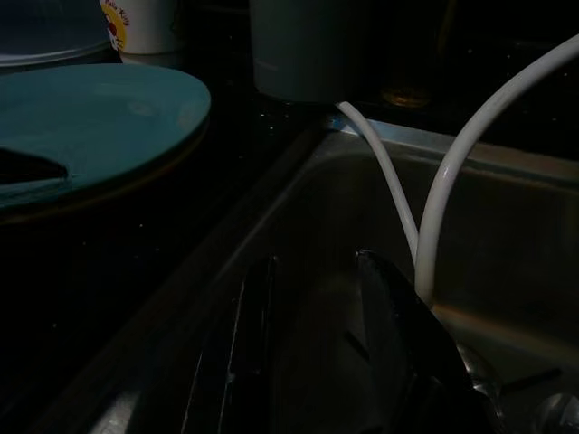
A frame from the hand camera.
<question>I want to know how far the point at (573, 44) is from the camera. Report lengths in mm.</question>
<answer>Estimated at 207 mm.</answer>
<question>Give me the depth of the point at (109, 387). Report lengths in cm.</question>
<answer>I'd say 16.3 cm.</answer>
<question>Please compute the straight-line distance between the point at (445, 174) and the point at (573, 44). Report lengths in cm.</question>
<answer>Estimated: 10.1 cm.</answer>
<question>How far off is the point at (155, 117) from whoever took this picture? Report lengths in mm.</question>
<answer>About 285 mm from the camera.</answer>
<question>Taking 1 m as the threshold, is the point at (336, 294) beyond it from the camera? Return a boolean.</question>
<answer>false</answer>
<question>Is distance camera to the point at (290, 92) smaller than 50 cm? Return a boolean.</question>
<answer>true</answer>
